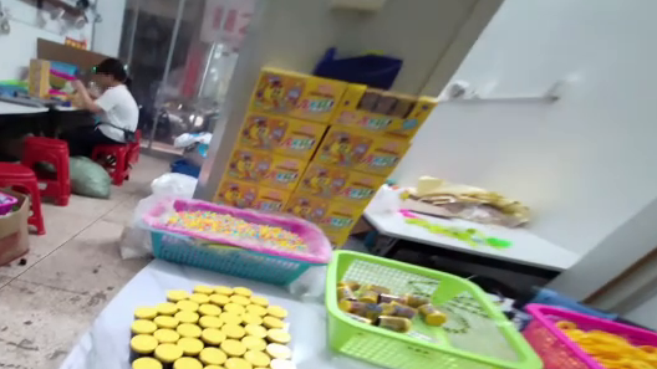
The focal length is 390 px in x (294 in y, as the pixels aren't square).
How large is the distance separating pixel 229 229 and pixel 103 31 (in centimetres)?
441.0

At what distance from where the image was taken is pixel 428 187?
231.8 cm

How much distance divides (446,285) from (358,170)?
0.348m

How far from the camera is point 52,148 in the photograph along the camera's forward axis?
2.193m

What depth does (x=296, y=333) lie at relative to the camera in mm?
572

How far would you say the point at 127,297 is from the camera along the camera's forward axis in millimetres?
501

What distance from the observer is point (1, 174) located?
62.24 inches

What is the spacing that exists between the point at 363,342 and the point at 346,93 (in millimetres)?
607

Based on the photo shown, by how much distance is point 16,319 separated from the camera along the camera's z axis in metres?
1.078

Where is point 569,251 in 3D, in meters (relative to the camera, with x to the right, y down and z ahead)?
(0.907, 0.394, 2.010)

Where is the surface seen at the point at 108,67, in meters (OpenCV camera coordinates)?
(-1.603, -1.206, 3.065)

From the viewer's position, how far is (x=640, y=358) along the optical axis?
0.818 m

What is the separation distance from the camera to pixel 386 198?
170.4cm

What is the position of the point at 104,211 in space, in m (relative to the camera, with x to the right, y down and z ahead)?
(-1.442, 0.137, 2.433)

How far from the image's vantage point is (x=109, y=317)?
436 mm

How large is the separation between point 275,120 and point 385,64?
22.4 cm
